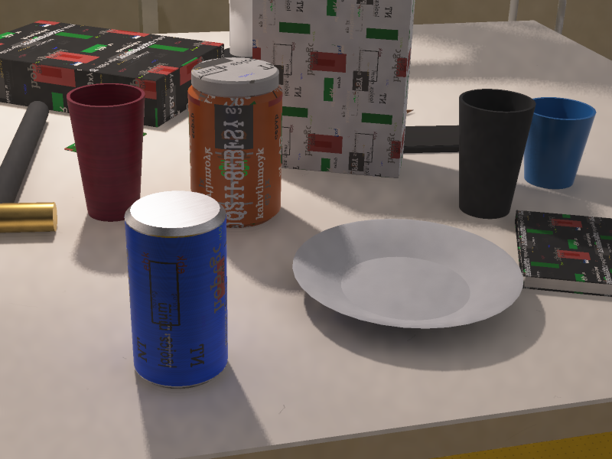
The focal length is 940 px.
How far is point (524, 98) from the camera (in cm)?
89.2
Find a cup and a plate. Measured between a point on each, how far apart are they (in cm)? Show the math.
Cup: pixel (556, 141), depth: about 94.4 cm
Plate: pixel (408, 273), depth: about 79.3 cm
Offset in the image plane: about 20.7 cm
Depth offset = 94.4 - 79.3 = 15.1 cm
Distance = sqrt(offset in the image plane^2 + depth offset^2) = sqrt(20.7^2 + 15.1^2) = 25.6 cm
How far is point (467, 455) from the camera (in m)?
1.647
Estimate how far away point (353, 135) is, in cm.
97.6
